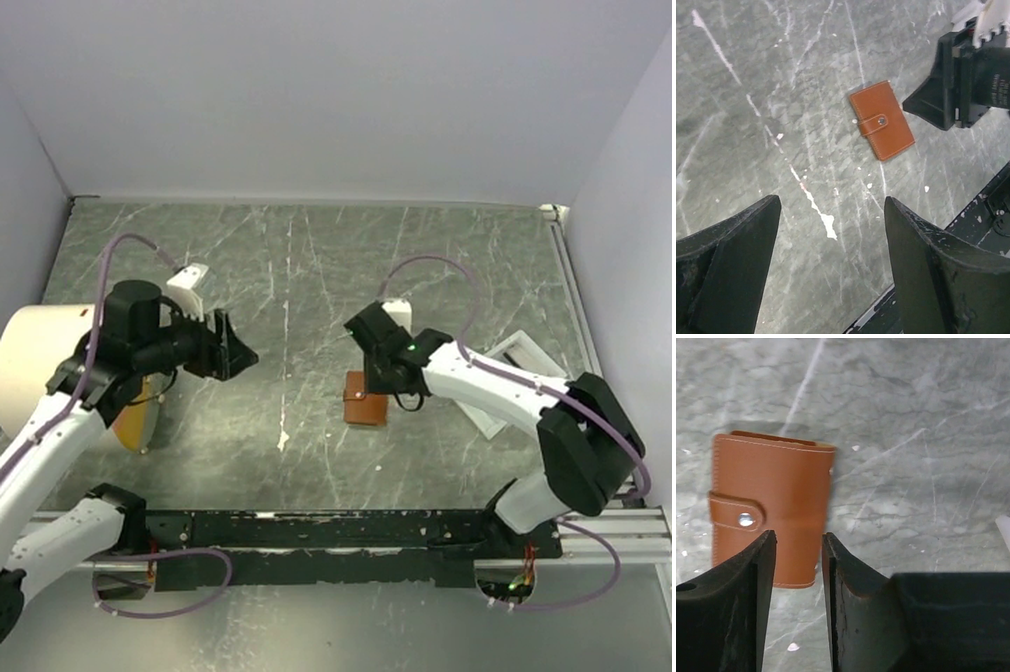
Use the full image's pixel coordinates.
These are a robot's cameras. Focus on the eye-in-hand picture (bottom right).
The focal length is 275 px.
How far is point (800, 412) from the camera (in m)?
0.179
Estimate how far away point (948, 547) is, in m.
0.208
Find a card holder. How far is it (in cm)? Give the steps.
Pixel: (769, 509)
Opposite edges: (709, 502), (826, 518)
Size in pixels = √((826 - 709)² + (518 - 502)²) = 118 px
Actual size ≈ 8.0 cm
Depth = focal length · actual size / size in pixels = 275 · 8.0 / 118 = 18.6 cm
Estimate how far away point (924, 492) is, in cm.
19.5
